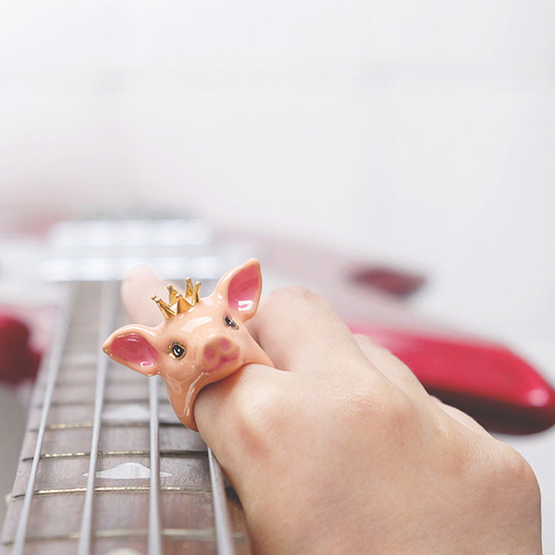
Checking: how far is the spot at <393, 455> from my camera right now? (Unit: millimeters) 208 millimeters
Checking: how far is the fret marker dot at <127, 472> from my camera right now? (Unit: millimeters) 229 millimeters
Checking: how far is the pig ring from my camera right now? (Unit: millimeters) 220 millimeters
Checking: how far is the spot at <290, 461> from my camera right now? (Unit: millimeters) 207 millimeters
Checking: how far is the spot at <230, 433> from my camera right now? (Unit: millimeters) 216 millimeters
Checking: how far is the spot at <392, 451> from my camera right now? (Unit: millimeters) 208 millimeters
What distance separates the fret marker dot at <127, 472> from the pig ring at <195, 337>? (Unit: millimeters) 34 millimeters
